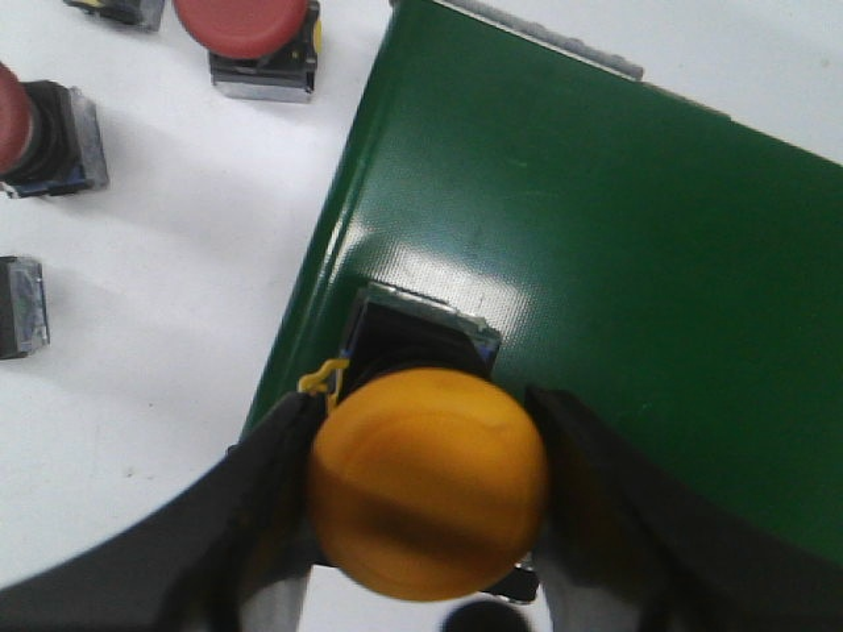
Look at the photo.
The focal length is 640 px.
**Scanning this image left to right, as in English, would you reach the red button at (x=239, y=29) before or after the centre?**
before

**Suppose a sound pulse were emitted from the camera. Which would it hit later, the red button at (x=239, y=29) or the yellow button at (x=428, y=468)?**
the red button

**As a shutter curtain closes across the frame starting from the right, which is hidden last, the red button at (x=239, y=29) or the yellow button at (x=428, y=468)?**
the red button

